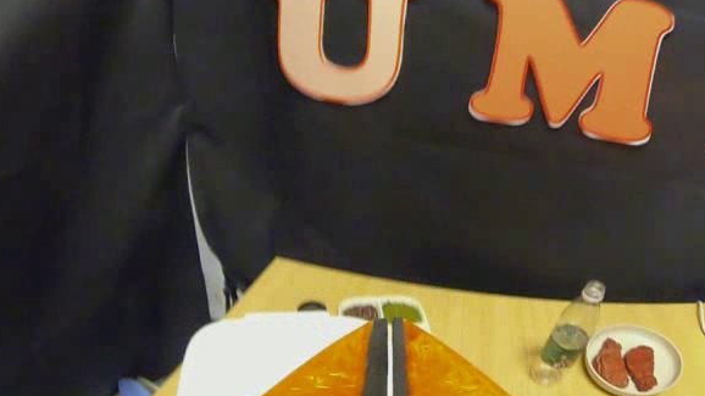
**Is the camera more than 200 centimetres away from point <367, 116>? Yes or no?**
No

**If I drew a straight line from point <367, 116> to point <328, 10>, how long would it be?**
Around 26.1 centimetres, point to point.

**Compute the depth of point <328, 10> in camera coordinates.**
Depth: 69.5 centimetres.

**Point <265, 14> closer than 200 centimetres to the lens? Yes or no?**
Yes

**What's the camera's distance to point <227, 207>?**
Its depth is about 109.4 centimetres.

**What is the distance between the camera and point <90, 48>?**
It's 61.9 centimetres away.

